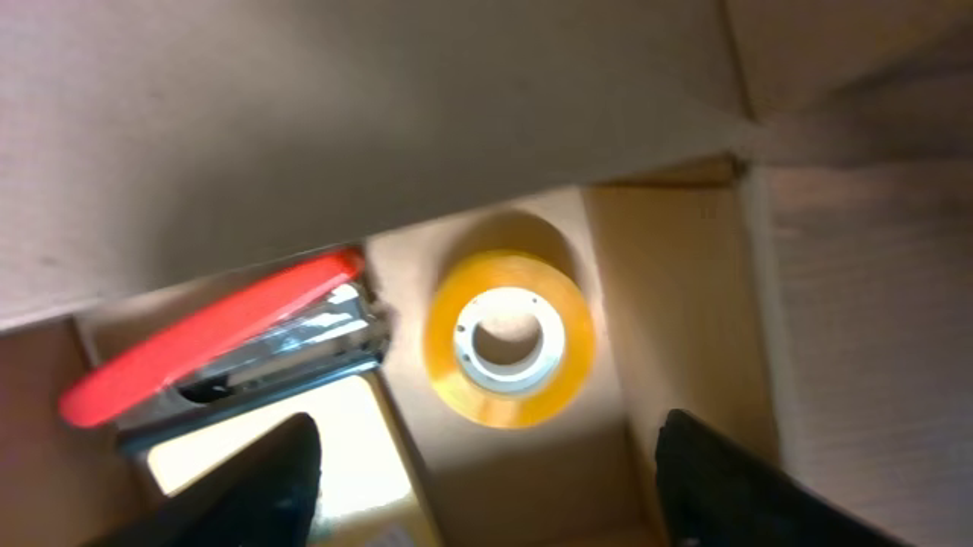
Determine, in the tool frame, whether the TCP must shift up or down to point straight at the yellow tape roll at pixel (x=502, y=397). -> Down
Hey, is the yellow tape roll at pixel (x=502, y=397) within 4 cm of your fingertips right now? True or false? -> False
